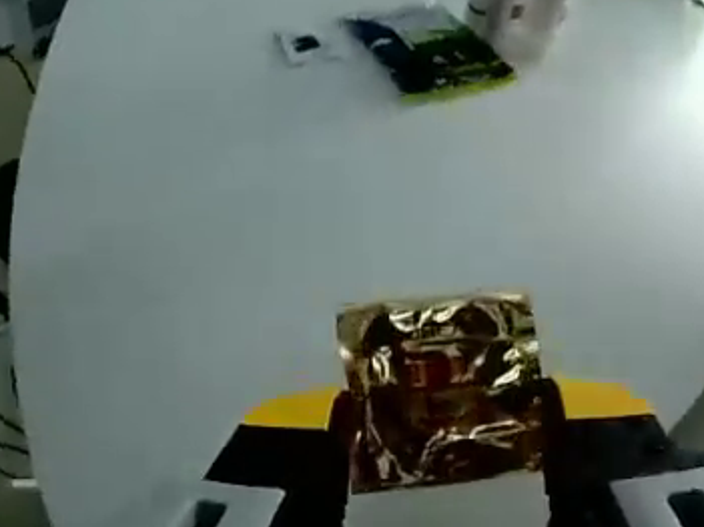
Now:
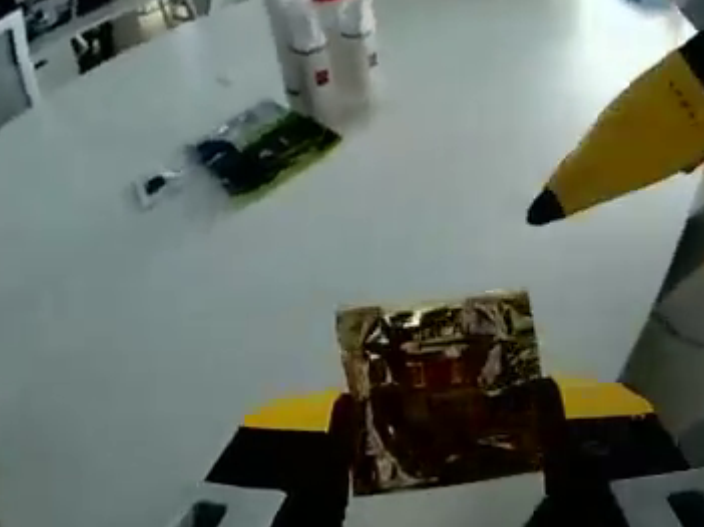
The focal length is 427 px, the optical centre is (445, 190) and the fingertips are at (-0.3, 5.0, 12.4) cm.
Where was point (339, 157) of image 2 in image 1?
[510, 94]
